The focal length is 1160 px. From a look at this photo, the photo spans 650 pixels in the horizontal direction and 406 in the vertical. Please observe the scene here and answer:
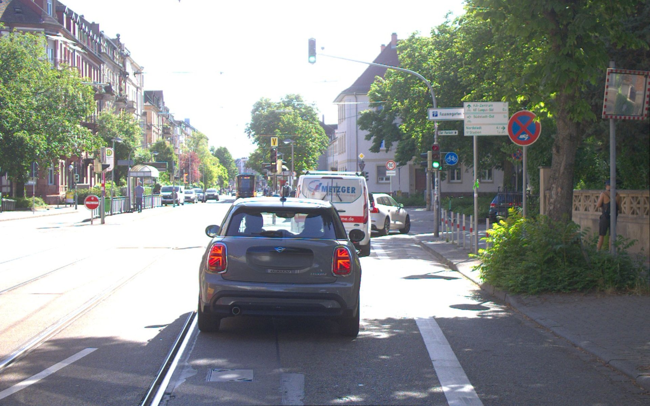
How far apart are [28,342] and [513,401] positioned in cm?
510

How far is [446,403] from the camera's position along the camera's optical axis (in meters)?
8.60

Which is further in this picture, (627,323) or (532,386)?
(627,323)

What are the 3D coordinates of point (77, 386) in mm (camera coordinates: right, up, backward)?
(-1897, -1437, -8956)

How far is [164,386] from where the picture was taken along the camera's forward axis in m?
9.05

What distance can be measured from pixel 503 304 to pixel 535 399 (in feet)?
25.8

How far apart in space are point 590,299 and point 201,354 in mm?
7539

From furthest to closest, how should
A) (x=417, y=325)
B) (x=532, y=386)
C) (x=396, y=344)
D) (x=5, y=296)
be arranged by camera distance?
(x=5, y=296)
(x=417, y=325)
(x=396, y=344)
(x=532, y=386)

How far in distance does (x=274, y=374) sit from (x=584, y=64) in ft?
30.8

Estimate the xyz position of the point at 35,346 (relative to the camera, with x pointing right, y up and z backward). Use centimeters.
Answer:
(-281, -144, -1137)

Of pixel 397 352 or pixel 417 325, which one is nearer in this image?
pixel 397 352

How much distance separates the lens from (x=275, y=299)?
11.5 m

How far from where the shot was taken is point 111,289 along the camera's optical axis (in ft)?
57.0

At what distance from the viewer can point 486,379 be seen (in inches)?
388

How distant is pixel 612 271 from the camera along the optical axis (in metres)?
16.9

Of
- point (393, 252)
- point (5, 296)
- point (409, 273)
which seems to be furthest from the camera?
point (393, 252)

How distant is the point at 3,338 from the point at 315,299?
10.4 ft

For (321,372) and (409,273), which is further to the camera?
(409,273)

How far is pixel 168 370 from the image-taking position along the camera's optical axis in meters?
9.89

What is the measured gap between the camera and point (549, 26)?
56.3ft

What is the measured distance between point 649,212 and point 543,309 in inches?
386

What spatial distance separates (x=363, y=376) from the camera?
9.75 meters

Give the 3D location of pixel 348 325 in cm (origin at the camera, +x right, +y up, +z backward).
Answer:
(26, -129, -1193)
